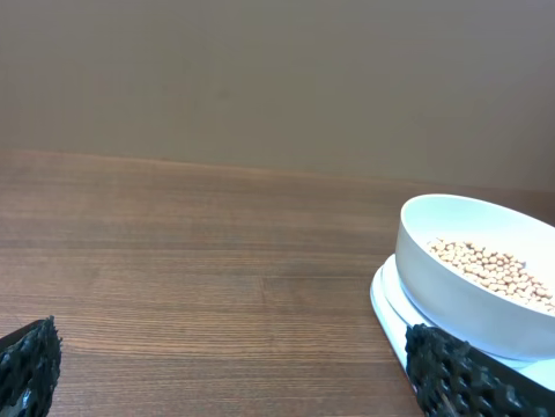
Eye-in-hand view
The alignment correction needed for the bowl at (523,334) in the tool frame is 18.5 cm to the right and 10.9 cm down.
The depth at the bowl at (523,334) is 24.5 cm.
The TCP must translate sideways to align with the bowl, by 18.5 cm to the right.
